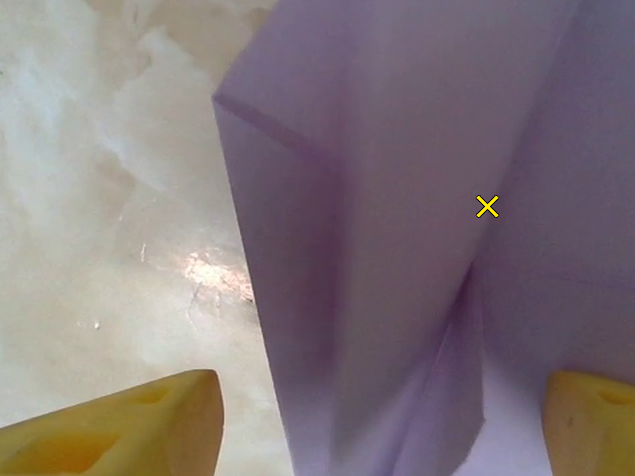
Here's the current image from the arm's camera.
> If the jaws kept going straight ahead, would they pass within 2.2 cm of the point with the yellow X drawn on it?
no
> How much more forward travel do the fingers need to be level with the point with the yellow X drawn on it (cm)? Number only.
2
